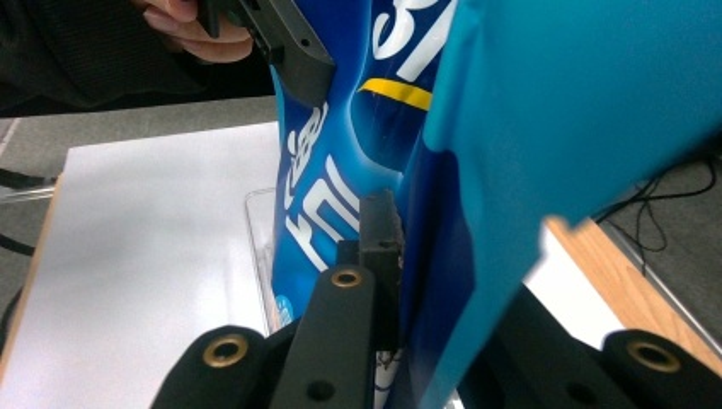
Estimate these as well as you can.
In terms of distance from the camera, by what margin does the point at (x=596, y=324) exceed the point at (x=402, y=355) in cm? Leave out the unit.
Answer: 24.7
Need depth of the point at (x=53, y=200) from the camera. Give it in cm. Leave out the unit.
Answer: 39.1
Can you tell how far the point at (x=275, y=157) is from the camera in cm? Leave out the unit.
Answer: 45.0
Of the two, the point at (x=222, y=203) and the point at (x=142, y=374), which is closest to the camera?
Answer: point at (x=142, y=374)
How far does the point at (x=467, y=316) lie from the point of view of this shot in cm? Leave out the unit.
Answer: 5.8
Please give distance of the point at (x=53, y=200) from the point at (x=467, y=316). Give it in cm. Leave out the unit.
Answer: 47.9
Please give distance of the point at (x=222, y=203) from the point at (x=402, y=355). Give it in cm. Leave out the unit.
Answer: 35.4
